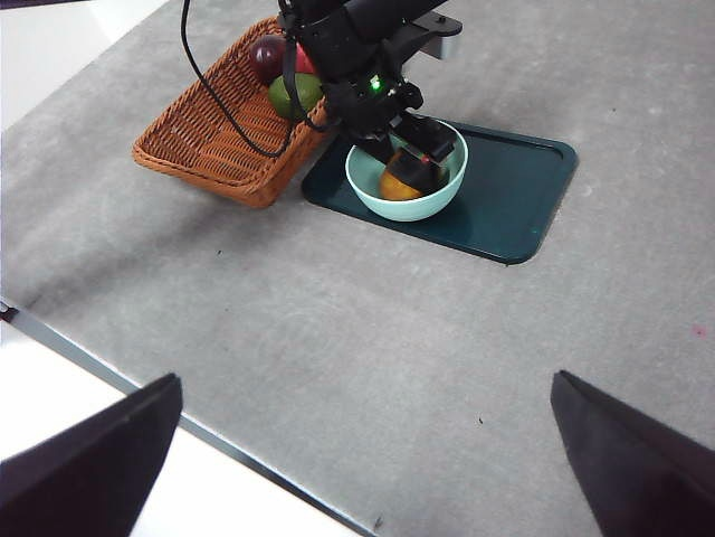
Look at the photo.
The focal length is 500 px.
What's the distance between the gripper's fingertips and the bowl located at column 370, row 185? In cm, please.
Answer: 40.8 cm.
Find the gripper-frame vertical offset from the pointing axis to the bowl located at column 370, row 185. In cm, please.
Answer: Down 3.6 cm.
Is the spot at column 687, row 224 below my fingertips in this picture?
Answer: No.
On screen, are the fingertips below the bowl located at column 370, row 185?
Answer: Yes.
